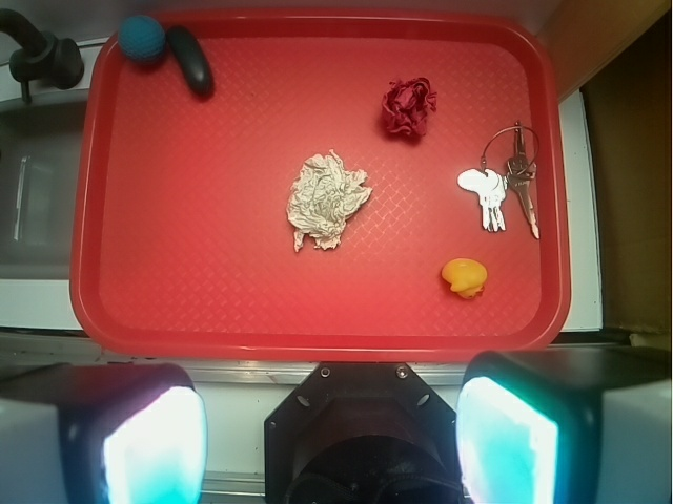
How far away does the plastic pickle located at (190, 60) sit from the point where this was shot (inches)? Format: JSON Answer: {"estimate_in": 11.5}
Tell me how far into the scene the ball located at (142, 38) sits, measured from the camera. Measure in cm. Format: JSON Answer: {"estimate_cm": 28.6}
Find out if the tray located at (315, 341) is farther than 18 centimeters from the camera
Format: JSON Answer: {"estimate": true}
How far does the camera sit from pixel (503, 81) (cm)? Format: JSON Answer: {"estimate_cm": 30.9}
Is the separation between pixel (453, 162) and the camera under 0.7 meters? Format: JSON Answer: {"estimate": true}
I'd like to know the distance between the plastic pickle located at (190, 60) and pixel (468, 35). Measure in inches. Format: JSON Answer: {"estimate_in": 10.0}
